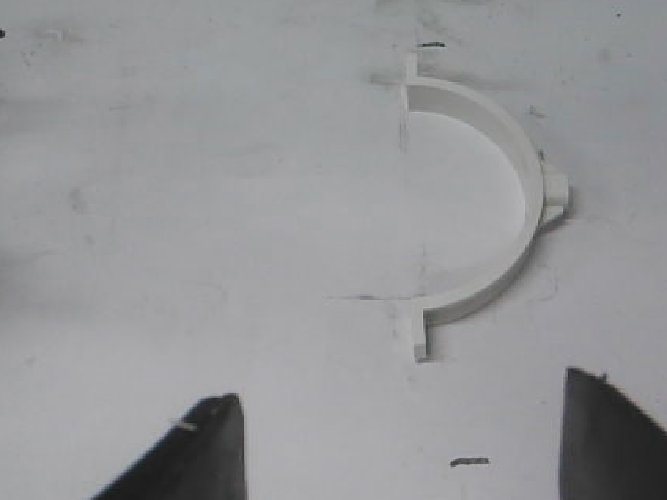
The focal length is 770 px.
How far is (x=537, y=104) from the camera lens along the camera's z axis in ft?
1.247

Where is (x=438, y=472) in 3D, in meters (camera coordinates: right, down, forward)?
(0.042, 0.088, 0.307)

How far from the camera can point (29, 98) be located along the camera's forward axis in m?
0.414

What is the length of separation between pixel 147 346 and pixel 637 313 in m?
0.213

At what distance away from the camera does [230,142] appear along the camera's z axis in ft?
1.278

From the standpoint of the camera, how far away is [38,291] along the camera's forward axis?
363 mm

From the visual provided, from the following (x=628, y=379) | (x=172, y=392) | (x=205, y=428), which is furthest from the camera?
(x=172, y=392)

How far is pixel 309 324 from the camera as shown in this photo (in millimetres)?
342

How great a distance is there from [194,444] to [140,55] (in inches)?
14.05

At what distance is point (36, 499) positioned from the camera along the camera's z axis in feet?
1.057

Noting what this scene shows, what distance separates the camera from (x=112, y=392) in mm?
338

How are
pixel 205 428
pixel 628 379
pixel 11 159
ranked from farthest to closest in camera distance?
pixel 11 159
pixel 628 379
pixel 205 428

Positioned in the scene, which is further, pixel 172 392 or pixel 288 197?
pixel 288 197

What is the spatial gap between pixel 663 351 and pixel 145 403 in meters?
0.218

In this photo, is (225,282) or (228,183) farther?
(228,183)

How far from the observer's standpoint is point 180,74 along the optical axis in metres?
0.412

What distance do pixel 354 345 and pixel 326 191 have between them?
7.9 centimetres

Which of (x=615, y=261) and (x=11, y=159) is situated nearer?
(x=615, y=261)

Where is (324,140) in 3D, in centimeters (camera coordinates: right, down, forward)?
(-0.4, -5.4, 38.4)

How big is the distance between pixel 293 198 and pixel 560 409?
0.508ft

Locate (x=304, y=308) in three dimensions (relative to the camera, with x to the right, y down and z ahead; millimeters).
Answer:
(-13, 26, 346)

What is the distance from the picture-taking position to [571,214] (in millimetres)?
351

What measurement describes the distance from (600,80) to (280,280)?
0.189 meters
